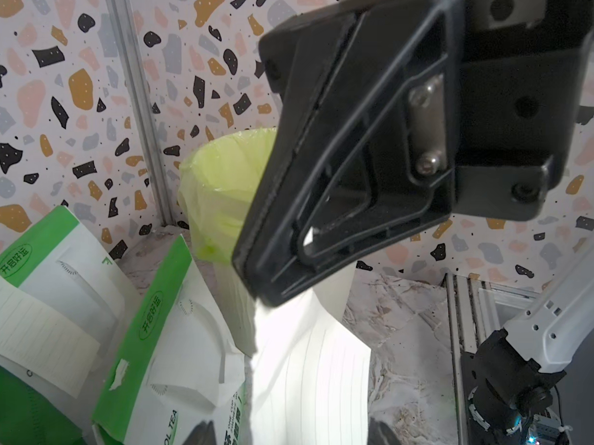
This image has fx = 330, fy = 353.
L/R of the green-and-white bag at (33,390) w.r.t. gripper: left
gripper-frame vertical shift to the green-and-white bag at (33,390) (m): down: 0.175
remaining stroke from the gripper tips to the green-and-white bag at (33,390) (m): 0.173
